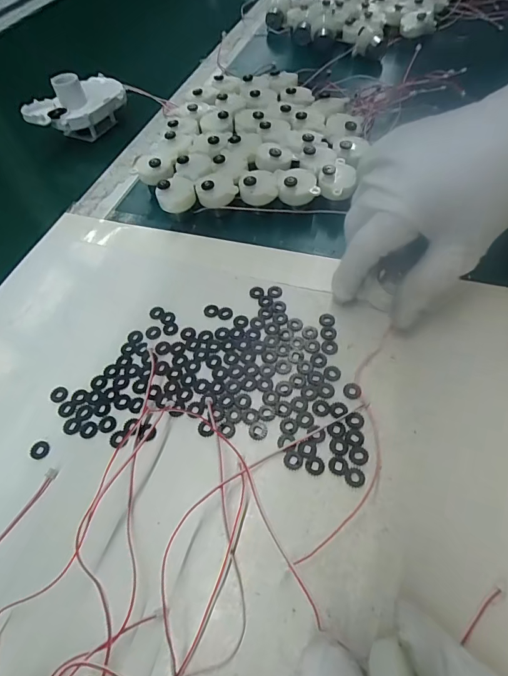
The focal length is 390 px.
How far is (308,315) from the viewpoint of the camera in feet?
0.895

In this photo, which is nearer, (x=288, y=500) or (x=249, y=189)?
(x=288, y=500)

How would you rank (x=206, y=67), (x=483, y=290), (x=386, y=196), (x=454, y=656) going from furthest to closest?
(x=206, y=67)
(x=483, y=290)
(x=386, y=196)
(x=454, y=656)

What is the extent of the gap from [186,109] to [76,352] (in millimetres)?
276

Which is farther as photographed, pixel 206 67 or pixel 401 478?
pixel 206 67

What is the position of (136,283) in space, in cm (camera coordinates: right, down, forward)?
(-9.2, -4.3, 30.4)

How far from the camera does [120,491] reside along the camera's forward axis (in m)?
0.214

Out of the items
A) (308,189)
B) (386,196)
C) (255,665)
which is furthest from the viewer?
(308,189)

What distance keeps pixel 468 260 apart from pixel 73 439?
256 mm

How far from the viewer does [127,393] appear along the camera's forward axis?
9.84 inches

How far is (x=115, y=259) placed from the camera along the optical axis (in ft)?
1.044

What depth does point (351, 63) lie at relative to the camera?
1.582 feet

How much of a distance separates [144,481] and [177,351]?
8.6 centimetres

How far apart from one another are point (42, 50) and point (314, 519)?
1.484 meters

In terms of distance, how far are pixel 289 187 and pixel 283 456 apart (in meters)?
0.213

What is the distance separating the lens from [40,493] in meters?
0.218

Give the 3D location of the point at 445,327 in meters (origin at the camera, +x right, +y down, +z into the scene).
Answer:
(0.129, -0.007, 0.261)

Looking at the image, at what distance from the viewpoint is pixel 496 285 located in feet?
0.911

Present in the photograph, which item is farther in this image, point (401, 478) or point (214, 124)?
point (214, 124)

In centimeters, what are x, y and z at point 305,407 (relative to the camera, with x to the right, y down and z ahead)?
(3.1, 4.2, 23.5)

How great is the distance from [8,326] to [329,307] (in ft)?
0.772

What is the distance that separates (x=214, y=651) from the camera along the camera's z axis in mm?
173

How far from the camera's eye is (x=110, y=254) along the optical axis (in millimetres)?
322
